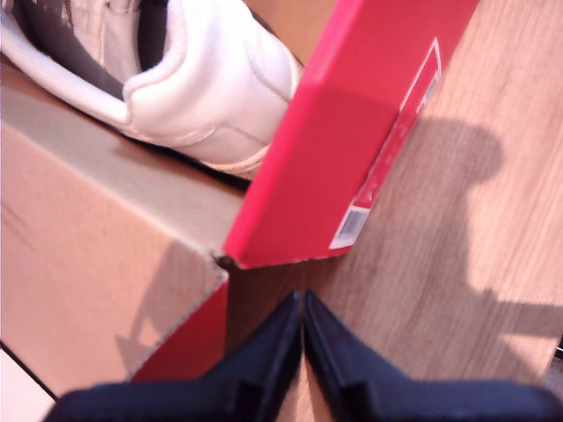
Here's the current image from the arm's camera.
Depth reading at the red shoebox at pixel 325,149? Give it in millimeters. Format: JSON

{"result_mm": 111}

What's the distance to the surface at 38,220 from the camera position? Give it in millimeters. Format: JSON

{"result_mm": 148}

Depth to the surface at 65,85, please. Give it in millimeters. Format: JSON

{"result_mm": 168}

